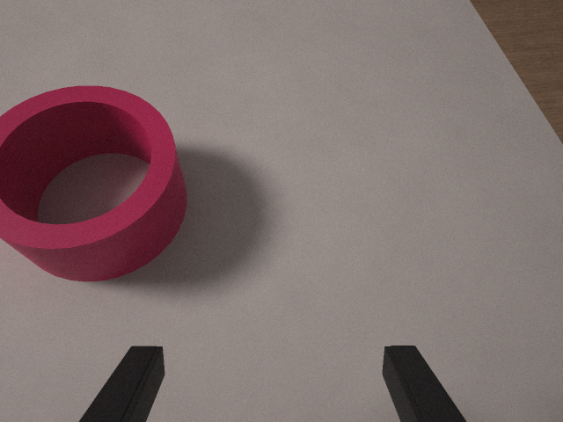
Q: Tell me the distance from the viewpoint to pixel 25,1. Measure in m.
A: 0.323 m
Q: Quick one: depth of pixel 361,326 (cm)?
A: 22.1 cm
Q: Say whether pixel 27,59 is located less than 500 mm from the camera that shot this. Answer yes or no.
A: Yes
